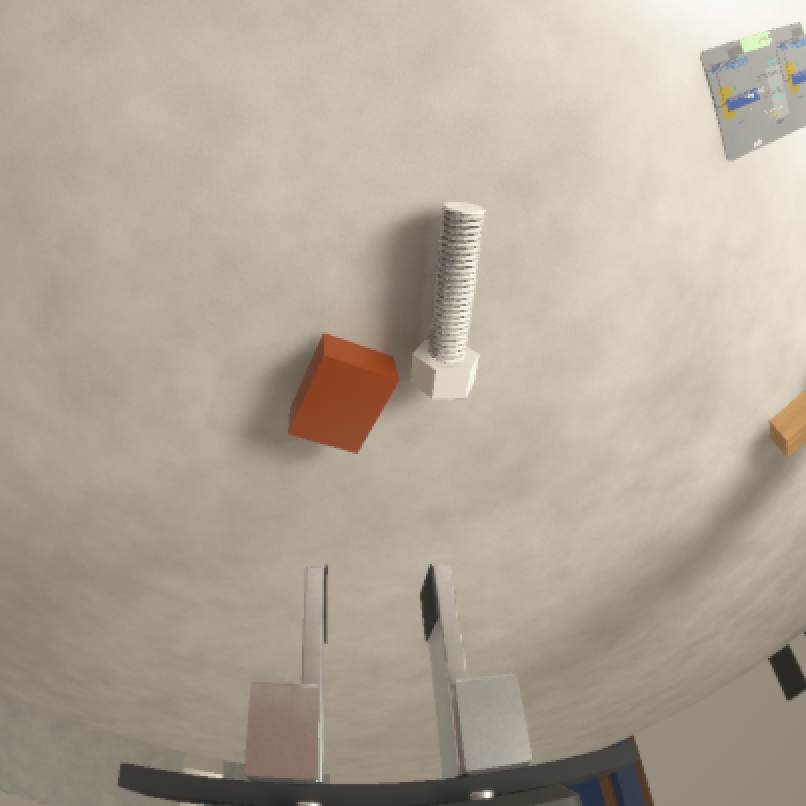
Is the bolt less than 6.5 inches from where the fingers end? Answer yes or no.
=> Yes.
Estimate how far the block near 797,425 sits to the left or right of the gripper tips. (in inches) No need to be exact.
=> 12 inches right.
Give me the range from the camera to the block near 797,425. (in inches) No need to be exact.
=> 9 inches.
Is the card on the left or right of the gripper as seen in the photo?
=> Right.
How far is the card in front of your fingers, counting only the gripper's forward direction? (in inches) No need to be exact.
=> 5 inches.
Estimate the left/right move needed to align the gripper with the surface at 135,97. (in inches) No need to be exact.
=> 3 inches left.
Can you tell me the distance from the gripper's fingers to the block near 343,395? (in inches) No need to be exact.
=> 4 inches.
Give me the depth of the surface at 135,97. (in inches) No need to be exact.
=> 5 inches.
